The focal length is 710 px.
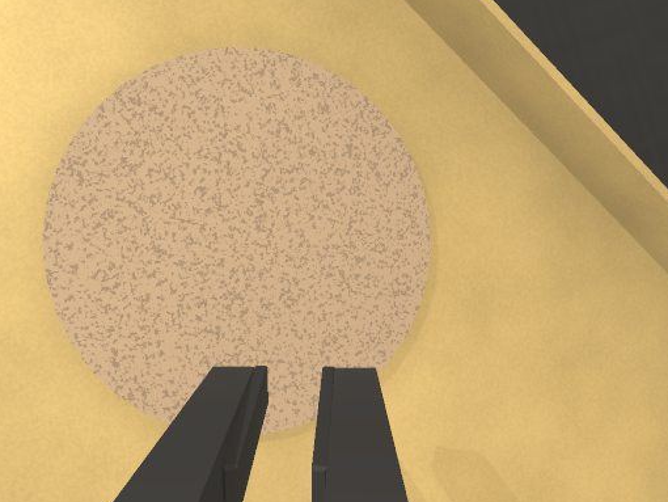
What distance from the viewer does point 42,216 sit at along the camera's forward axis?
0.149 m

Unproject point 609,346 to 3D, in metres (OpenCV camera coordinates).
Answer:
(0.074, 0.026, 0.190)

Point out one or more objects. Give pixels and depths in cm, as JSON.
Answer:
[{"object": "tray", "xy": [520, 330], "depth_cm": 18.2}, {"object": "coaster", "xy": [235, 231], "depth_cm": 15.7}]

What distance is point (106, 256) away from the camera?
0.489 ft

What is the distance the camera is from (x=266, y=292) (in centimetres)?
15.9

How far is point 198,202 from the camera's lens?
0.154 metres

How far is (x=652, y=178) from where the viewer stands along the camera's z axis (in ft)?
0.540

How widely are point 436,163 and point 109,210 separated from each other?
0.078 meters

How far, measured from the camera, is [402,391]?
6.81 inches

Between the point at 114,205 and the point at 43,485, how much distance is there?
2.36 inches

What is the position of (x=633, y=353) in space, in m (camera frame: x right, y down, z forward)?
(0.081, 0.028, 0.192)

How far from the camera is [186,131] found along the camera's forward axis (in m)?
0.153

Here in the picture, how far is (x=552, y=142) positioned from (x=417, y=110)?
0.119 feet

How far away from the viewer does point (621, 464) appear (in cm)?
19.1

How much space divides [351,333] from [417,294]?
0.019 meters
